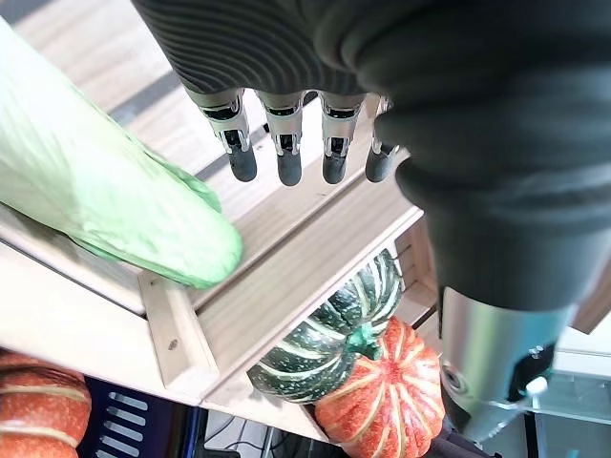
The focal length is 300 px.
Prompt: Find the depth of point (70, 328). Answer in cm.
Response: 15.7 cm.

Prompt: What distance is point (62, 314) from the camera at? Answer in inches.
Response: 6.2 in.

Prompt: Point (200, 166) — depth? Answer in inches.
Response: 10.4 in.

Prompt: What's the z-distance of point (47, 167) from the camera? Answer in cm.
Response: 14.1 cm.

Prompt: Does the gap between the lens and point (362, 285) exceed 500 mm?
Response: No.

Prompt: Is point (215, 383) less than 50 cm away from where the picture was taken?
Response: Yes.

